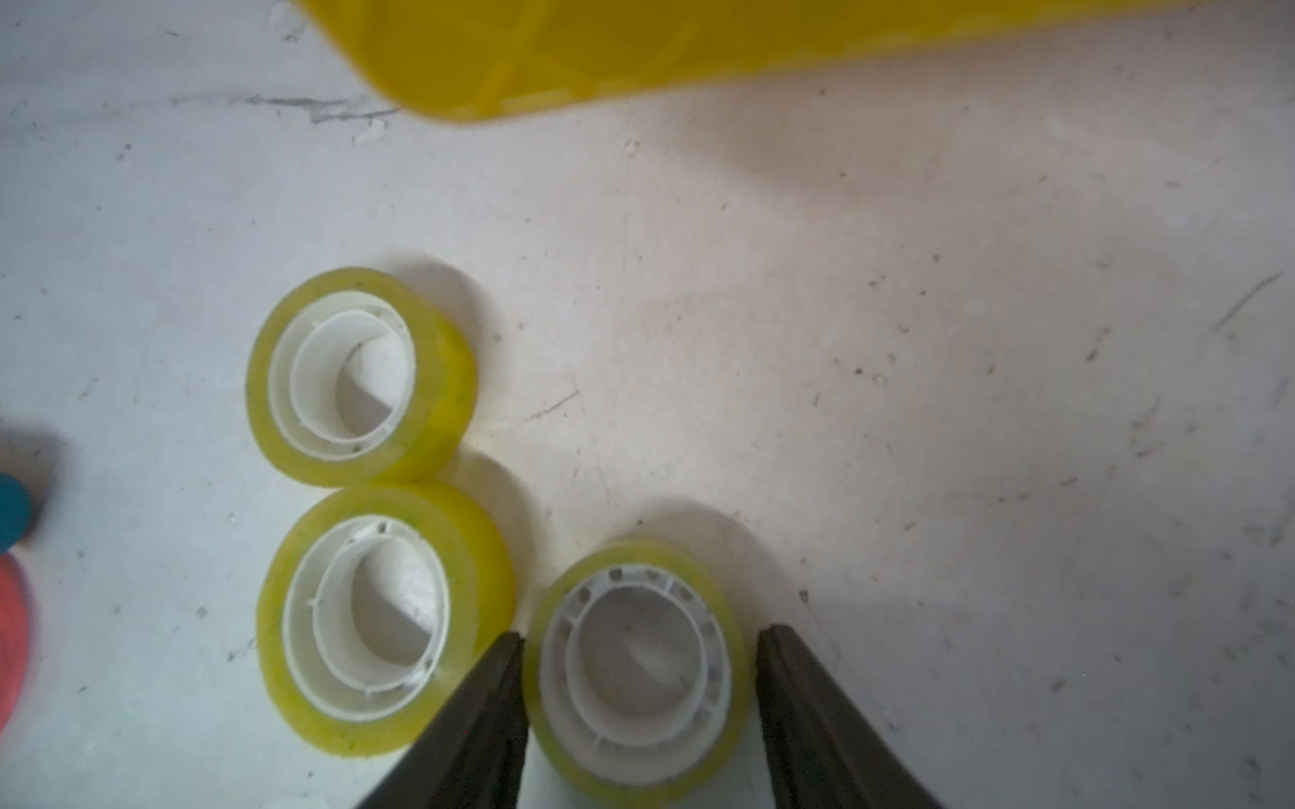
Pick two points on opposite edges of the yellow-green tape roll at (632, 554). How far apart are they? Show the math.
Real size ≈ 4.2 cm
Opposite edges: (530, 721), (739, 627)
Size in the image = √((739 - 530)² + (721 - 627)²) = 229 px
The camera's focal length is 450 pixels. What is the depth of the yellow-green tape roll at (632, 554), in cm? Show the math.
Depth = focal length · real size / size in the image = 450 · 4.2 / 229 = 8.3 cm
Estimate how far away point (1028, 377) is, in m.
0.10
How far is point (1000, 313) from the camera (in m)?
0.10
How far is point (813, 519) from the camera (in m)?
0.10
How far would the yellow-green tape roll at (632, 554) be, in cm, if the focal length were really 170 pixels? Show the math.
Depth = focal length · real size / size in the image = 170 · 4.2 / 229 = 3.1 cm
